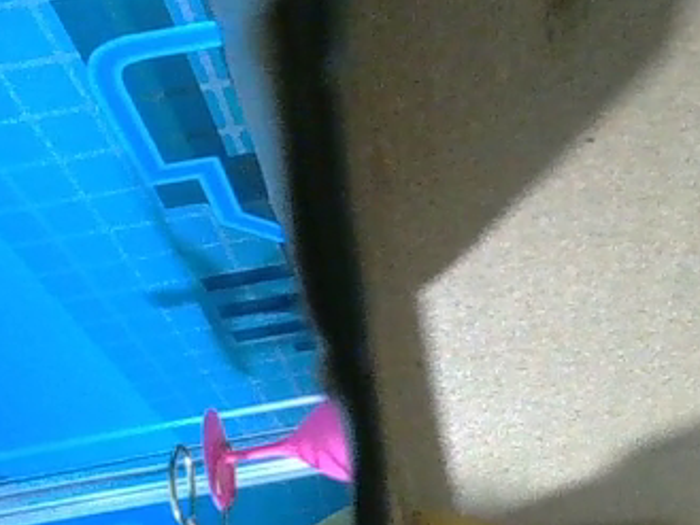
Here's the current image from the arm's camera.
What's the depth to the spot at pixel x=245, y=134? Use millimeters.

About 499 millimeters.

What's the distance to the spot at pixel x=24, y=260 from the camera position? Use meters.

About 0.580 meters.

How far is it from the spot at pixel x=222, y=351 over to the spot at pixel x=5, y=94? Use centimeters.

About 32.6 centimeters.

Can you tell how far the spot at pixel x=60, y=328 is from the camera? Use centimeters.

About 66.1 centimeters.

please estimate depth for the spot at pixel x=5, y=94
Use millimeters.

About 453 millimeters.

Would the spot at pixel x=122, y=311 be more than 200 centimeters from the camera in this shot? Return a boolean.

False

